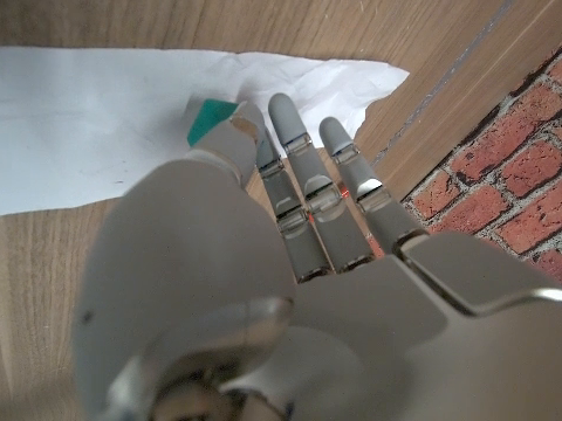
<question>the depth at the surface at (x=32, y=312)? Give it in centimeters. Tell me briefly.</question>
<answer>About 20.6 centimeters.</answer>
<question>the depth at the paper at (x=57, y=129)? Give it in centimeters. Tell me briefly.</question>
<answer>About 12.7 centimeters.</answer>
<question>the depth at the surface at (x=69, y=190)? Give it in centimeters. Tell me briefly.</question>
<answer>About 15.1 centimeters.</answer>
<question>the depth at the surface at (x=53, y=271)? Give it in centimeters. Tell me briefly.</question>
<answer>About 18.8 centimeters.</answer>
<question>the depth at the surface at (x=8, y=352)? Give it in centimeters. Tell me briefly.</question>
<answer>About 22.5 centimeters.</answer>
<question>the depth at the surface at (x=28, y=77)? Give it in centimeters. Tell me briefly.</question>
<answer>About 10.9 centimeters.</answer>
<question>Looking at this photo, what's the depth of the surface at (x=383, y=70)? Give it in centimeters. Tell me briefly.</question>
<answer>About 20.6 centimeters from the camera.</answer>
